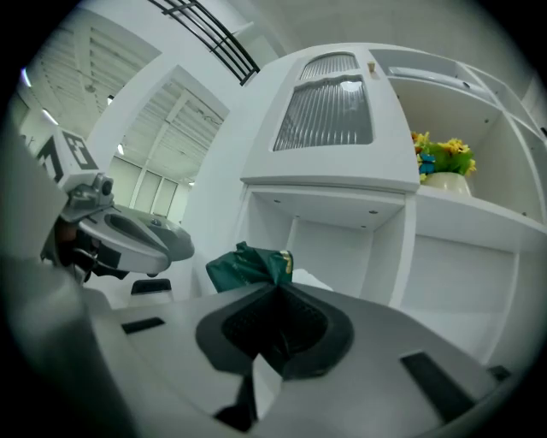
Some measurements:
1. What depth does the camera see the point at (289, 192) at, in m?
0.215 m from the camera.
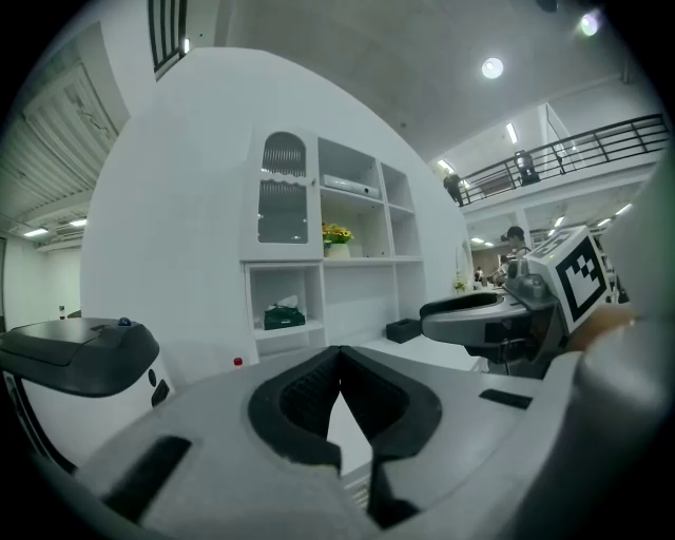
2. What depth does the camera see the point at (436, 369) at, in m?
0.066 m from the camera.
